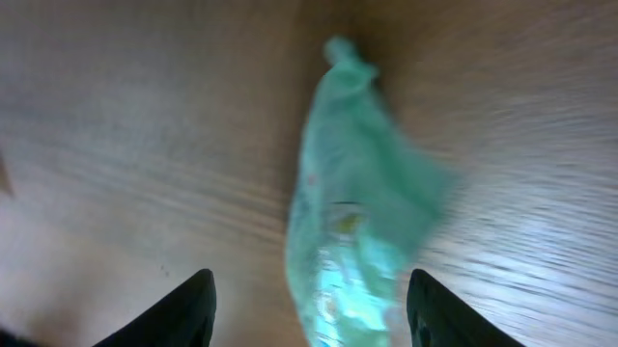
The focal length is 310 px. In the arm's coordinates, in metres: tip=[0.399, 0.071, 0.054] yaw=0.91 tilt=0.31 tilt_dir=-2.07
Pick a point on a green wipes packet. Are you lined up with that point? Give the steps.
Green wipes packet: at (372, 187)
Spot straight below the gripper: (344, 195)
Gap right in the image ≈ 0.011 m
Gap up in the image ≈ 0.005 m
Image right, in the arm's axes = (cos(yaw), sin(yaw)) = (cos(0.91), sin(0.91)) = (0.614, 0.790)
Image up, in the arm's axes = (-sin(yaw), cos(yaw)) = (-0.790, 0.614)
Move = gap right × image right + gap up × image up = 0.011 × (0.614, 0.790) + 0.005 × (-0.790, 0.614) = (0.003, 0.012) m
Goal = tip + move = (0.399, 0.071) + (0.003, 0.012) = (0.402, 0.083) m
Length of the move = √(0.003² + 0.012²) = 0.012 m
Lined up (within 0.02 m)? 0.012 < 0.02, so yes
